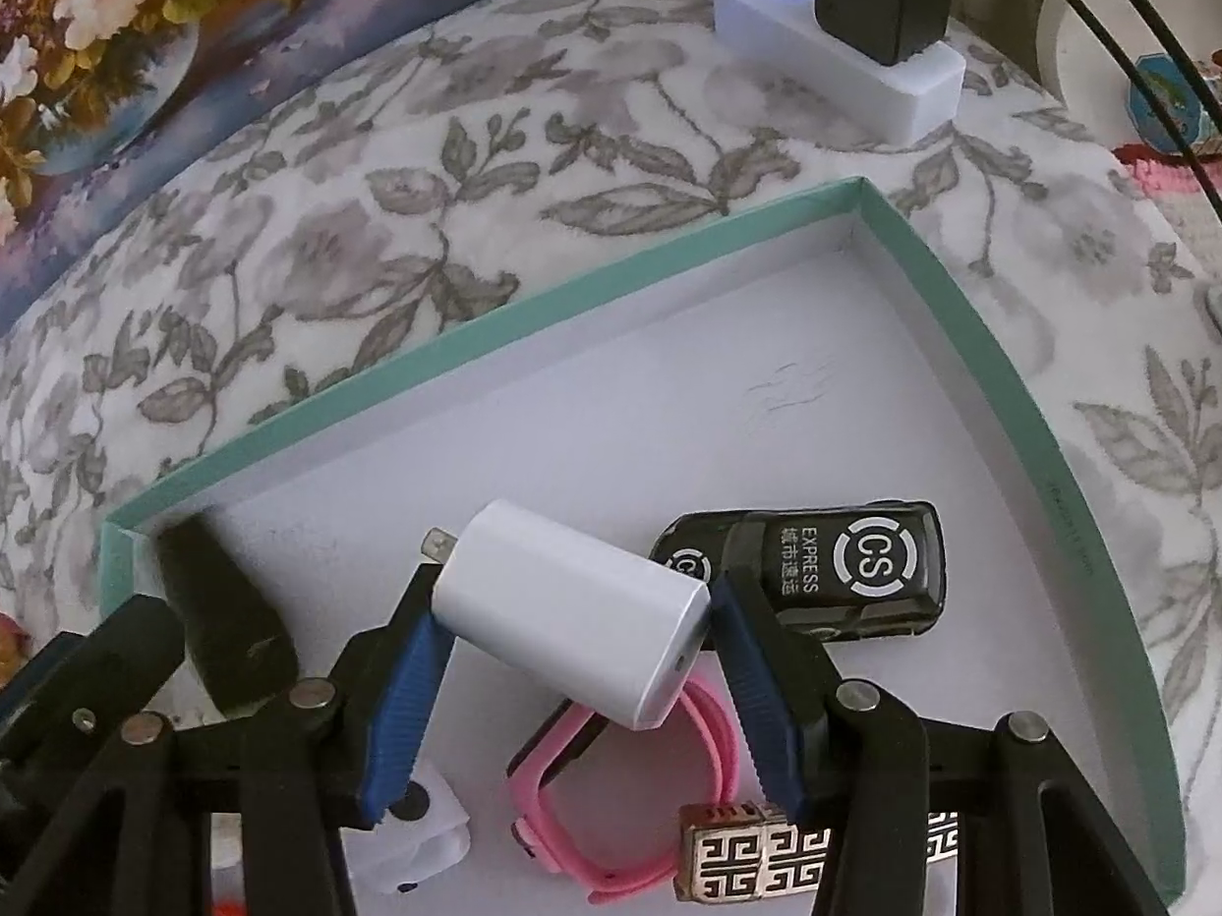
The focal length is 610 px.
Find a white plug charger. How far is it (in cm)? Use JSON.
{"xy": [612, 628], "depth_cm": 8.9}
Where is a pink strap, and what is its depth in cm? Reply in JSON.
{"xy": [547, 841], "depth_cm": 11.7}
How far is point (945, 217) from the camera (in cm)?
17.8
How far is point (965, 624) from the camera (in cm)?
12.7
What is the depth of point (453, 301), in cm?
21.1
